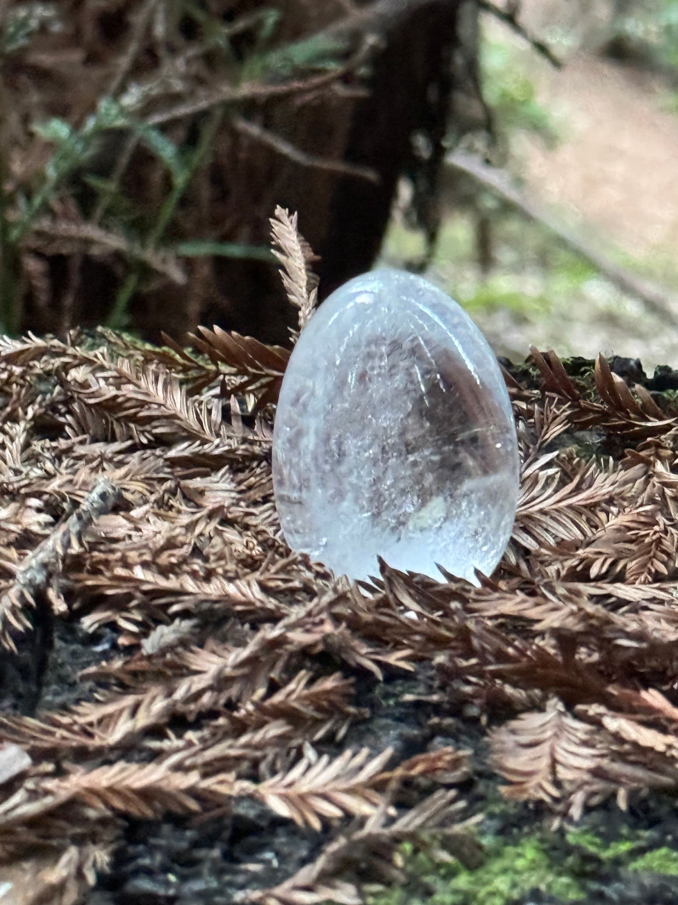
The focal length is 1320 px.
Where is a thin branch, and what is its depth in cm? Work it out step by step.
Pixel: (299, 154)
Opposite edges: (232, 123), (379, 181)
Size in the image = √((379 − 232)² + (181 − 123)²) = 158 px
True size ≈ 5.5 cm
Distance from the camera = focal length × true size / size in the image = 1320 × 5.5 / 158 = 45.9 cm
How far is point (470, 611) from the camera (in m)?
0.247
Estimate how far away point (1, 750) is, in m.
0.219
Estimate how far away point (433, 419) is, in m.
0.264
